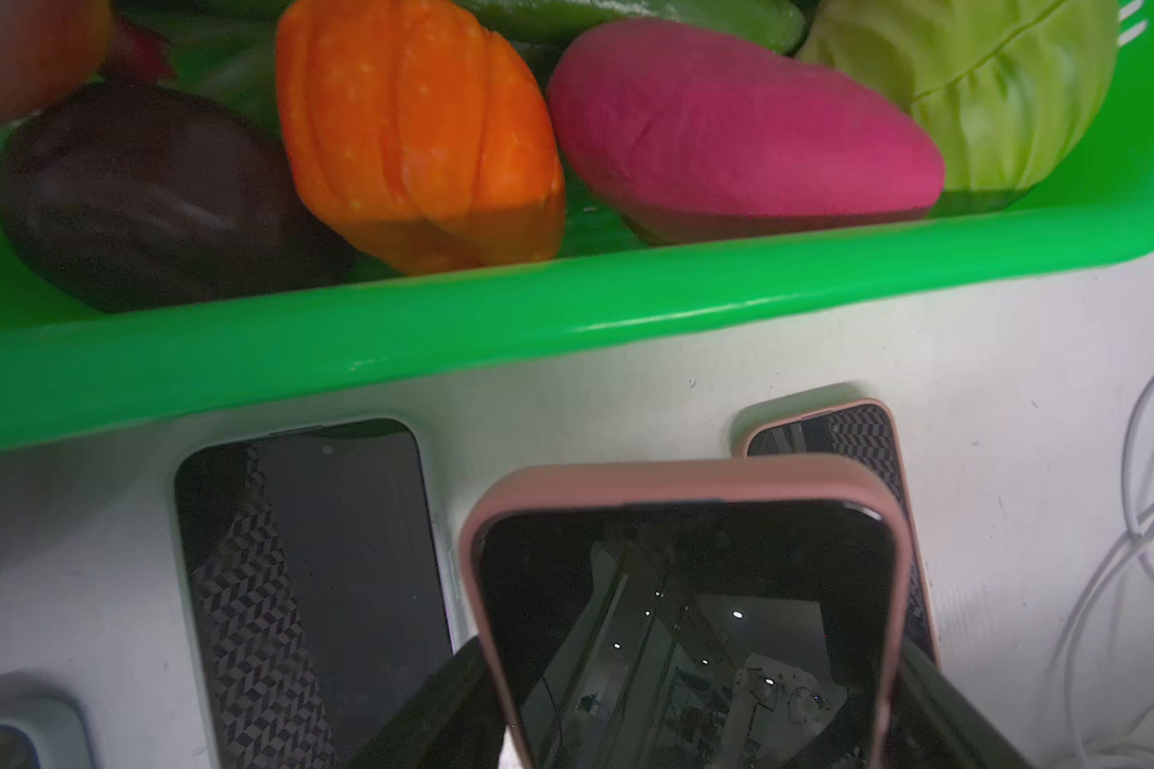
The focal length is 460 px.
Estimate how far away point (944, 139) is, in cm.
13.1
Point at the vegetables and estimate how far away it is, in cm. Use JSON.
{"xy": [413, 122], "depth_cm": 10.2}
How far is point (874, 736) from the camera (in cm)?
8.1
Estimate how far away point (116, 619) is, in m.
0.143
